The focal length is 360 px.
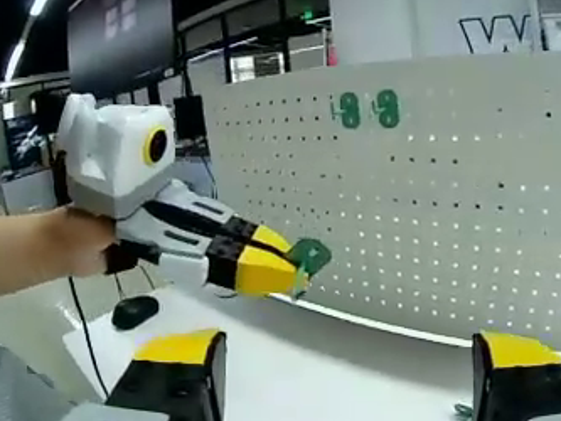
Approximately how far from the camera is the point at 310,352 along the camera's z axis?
47.6cm

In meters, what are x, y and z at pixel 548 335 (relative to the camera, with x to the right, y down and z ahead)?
(0.318, 0.170, 0.330)

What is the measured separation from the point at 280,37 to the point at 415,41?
199.8cm

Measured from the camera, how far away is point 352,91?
1.315 feet

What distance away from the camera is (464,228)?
36.5 centimetres

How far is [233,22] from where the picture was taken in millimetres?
4395

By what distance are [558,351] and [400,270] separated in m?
0.246

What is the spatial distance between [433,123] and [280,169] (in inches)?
9.40

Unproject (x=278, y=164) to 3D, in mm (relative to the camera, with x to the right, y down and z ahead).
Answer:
(-3, -67, 520)

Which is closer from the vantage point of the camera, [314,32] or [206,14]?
[314,32]

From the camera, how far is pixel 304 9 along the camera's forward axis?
364.1cm

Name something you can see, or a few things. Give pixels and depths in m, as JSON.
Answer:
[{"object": "mounting plates", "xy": [368, 111], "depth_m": 0.397}, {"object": "computer mouse", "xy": [132, 312], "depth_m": 0.589}, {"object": "pegboard", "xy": [491, 207], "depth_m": 0.337}, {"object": "green hook", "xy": [314, 253], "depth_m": 0.231}]

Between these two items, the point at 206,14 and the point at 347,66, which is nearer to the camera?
the point at 347,66

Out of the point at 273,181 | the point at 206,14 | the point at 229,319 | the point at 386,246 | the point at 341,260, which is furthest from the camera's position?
the point at 206,14

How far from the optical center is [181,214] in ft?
0.826

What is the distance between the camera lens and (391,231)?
0.431m

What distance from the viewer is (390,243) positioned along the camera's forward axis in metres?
0.438

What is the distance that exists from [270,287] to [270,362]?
29.3 cm
